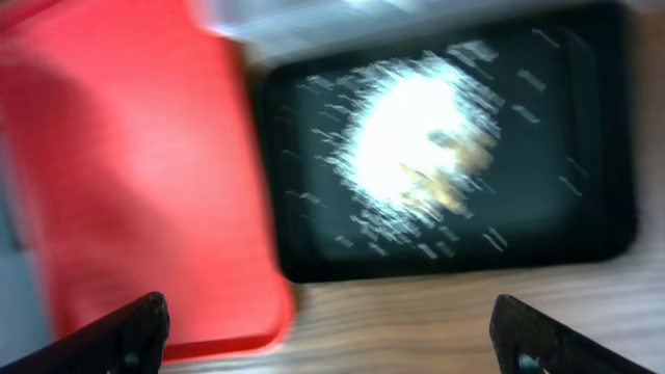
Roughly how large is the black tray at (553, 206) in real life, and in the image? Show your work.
Real size: about 27.2 cm
Opposite edges: (270, 180), (628, 127)
Size in pixels = sqrt((628 - 270)^2 + (180 - 127)^2) = 362 px
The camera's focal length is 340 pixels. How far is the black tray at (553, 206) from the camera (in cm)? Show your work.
Distance = focal length * real size / size in pixels = 340 * 27.2 / 362 = 25.5 cm
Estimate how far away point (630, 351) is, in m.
0.268
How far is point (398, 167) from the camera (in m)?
0.286
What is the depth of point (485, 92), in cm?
26.9
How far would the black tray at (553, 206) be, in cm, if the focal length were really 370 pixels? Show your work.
Distance = focal length * real size / size in pixels = 370 * 27.2 / 362 = 27.8 cm
